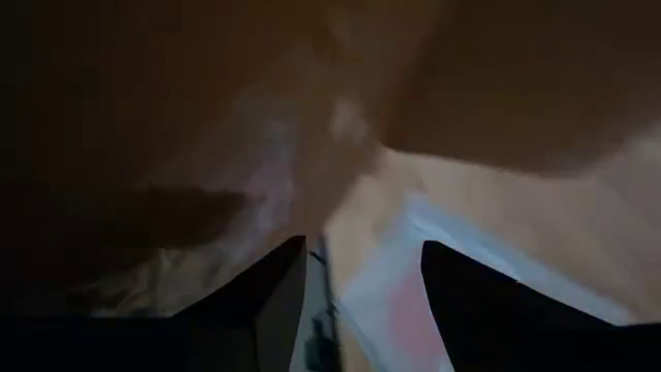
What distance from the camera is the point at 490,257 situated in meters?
0.37

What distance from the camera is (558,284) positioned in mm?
325

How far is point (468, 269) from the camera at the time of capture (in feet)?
0.26

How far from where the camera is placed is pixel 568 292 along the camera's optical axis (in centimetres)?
31.6

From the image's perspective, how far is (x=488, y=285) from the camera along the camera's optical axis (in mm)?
71

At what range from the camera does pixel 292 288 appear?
8.5cm

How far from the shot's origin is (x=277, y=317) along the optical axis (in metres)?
0.07

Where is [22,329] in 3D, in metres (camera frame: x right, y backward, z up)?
(-0.033, -0.035, -0.015)

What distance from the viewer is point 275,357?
73mm

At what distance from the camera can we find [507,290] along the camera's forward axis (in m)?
0.07
